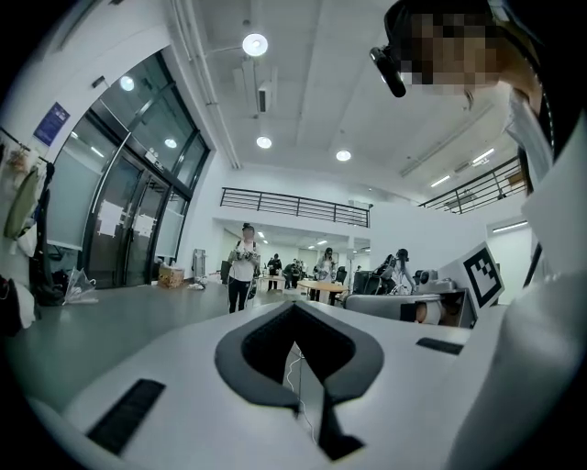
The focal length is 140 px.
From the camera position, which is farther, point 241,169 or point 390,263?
point 241,169

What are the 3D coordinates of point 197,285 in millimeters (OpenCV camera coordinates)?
(-2692, 1470, 3299)

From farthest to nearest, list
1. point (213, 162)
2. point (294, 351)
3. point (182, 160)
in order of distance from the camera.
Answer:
1. point (213, 162)
2. point (182, 160)
3. point (294, 351)

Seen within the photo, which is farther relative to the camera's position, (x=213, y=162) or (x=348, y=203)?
(x=348, y=203)

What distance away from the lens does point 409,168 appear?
5.315m

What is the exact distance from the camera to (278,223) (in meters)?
5.183

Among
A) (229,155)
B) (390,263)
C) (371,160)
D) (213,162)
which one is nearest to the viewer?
(390,263)

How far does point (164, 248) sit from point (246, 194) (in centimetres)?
353.5

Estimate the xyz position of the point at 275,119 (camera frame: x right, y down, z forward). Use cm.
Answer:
(-67.0, -426.5, 429.6)

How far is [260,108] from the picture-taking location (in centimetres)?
287.6

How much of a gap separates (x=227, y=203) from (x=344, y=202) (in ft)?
16.294

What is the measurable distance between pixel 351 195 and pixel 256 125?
505.3 cm

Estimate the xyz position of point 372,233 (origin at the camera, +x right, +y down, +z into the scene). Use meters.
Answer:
(3.213, -0.003, 5.166)

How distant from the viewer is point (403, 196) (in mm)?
6012

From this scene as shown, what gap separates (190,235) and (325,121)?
6067mm

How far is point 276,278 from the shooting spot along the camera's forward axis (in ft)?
16.403

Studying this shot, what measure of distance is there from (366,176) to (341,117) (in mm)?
2993

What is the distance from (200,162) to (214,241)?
3118 mm

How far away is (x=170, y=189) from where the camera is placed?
2817 mm

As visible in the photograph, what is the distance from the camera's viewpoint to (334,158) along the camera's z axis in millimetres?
5794

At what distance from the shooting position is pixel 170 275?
267.0 cm

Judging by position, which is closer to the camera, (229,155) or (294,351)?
(294,351)

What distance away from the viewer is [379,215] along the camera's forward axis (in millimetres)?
4906
